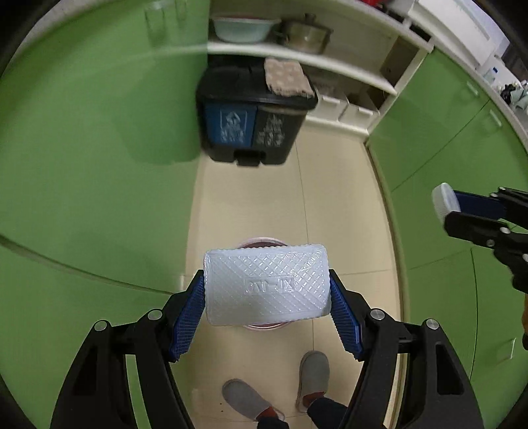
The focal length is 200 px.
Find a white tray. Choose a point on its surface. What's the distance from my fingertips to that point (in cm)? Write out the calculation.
Where the fingertips would meet: at (265, 276), depth ≈ 13.1 cm
White tray: at (266, 283), depth ≈ 10.2 cm
Ahead = object depth - fingertip depth = 10.2 - 13.1 = -2.9 cm
Right of the fingertips ≈ 0.1 cm
Down from the fingertips ≈ -0.4 cm
Distance = √(ahead² + right² + down²) = √((-2.9)² + 0.1² + (-0.4)²) = 2.9 cm
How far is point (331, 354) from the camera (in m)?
0.635
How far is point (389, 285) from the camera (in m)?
0.776
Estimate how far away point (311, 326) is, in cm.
67.0
